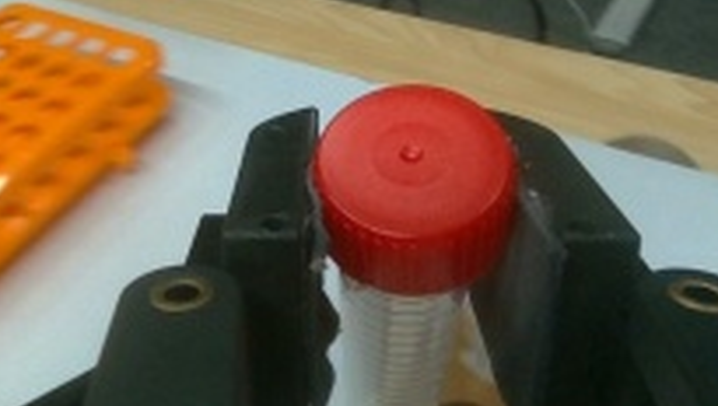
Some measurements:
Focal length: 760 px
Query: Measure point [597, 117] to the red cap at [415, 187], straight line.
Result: 14.7 inches
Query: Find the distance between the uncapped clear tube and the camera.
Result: I don't see an uncapped clear tube.
